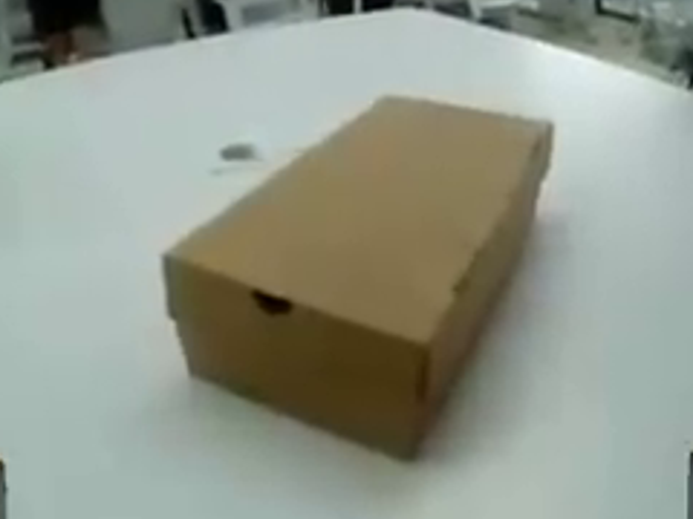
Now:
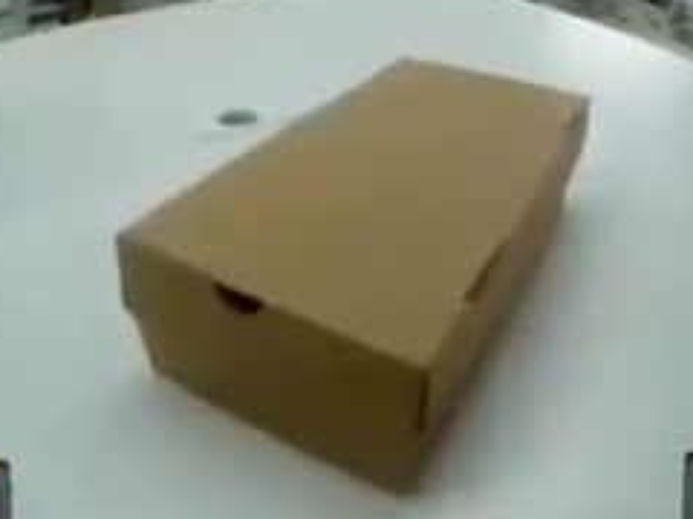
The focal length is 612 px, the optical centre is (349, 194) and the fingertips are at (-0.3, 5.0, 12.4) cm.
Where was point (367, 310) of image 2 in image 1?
[376, 303]
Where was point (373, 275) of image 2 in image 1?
[379, 277]
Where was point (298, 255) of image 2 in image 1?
[317, 263]
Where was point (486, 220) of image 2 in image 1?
[469, 230]
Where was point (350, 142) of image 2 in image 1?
[351, 173]
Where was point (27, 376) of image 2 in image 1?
[73, 384]
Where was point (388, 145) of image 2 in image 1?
[383, 174]
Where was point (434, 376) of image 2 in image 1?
[434, 352]
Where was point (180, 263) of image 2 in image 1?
[220, 275]
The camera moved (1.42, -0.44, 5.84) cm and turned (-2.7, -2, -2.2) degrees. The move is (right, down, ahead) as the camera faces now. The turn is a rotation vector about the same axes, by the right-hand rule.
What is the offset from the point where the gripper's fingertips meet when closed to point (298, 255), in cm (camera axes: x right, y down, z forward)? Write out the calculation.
Match in image 1: (317, 263)
Lens distortion: small
Without the rotation = (317, 263) rotated by (2.7, 2, 2.2) degrees = (336, 233)
Parallax in x = 336 − 298 = 38 px
Pixels from centre = 336 − 349 = -13 px
Depth = (focal length × move right − pixels from centre × move ahead) / parallax = (612 × 1.42 − (-13) × 5.84) / 38 = (869.04 − (-75.92)) / 38 = 944.96 / 38 = 24.9 cm
Right of the camera = (x − centre x) × depth / focal length = (298 − 349) × 24.9 / 612 = -2.1 cm
Down from the camera = (y − centre y) × depth / focal length = (255 − 194) × 24.9 / 612 = 2.5 cm
From the fingertips = (right, down, depth) − fingertips = (-2.1, 2.5, 24.9) − (-0.3, 5.0, 12.4) = (-1.8, -2.5, 12.5) cm
Would closing now pinch that exact spot? no
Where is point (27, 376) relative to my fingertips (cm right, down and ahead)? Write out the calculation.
Match in image 1: (73, 384)
Lens distortion: too large to triangulate
Depth by eye ≈ 30.1 cm
Right of the camera ≈ -18.3 cm
Down from the camera ≈ 10.3 cm
From the fingertips = (right, down, depth) − fingertips = (-18.3, 10.3, 30.1) − (-0.3, 5.0, 12.4) = (-18.0, 5.3, 17.7) cm
Would closing now pinch that exact spot? no
